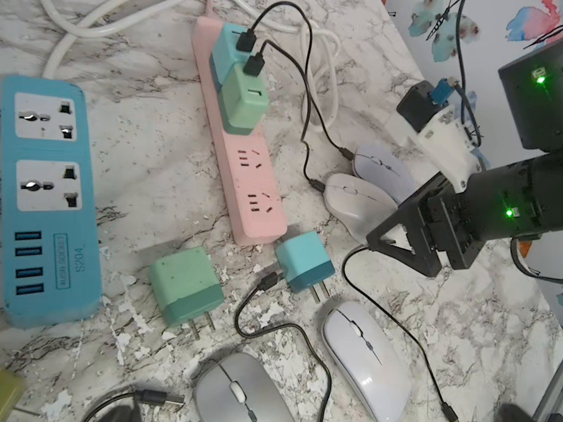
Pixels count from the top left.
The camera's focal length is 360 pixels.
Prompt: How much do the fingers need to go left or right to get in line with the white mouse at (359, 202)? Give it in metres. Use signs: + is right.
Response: 0.057

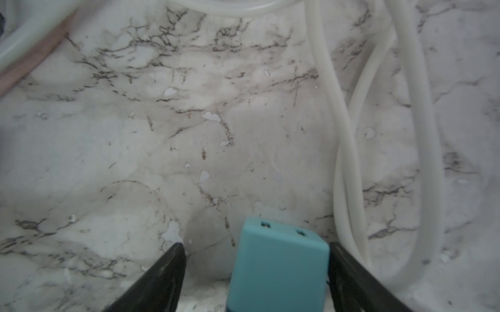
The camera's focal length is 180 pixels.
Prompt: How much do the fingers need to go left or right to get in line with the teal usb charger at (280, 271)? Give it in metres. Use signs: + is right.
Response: 0.012

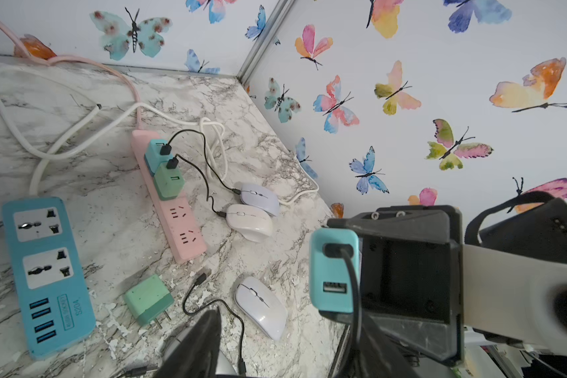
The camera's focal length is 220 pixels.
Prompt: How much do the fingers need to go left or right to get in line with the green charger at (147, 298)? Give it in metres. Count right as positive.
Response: -0.171

